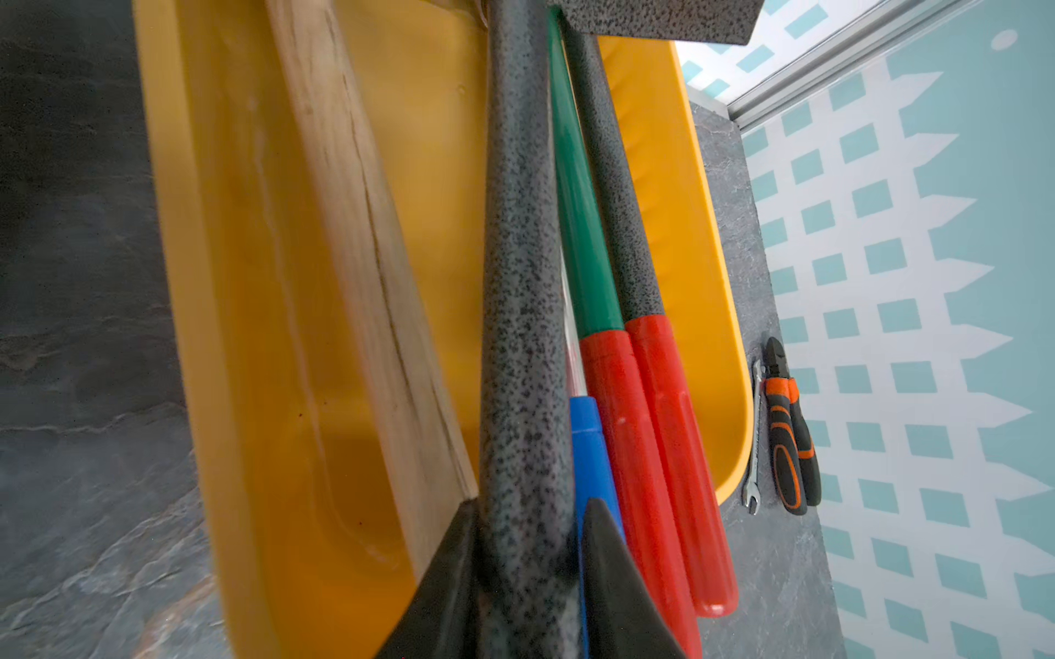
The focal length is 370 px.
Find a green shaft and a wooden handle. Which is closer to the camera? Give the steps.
Green shaft: at (591, 282), depth: about 17.2 cm
Wooden handle: at (423, 447), depth: about 10.7 cm
Compare the depths: 10.7 < 17.2
Closer to the camera: wooden handle
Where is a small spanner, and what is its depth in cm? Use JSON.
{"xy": [749, 495], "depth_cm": 33.1}
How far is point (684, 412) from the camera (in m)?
0.161
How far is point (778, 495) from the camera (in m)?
0.366
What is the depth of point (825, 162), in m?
0.436
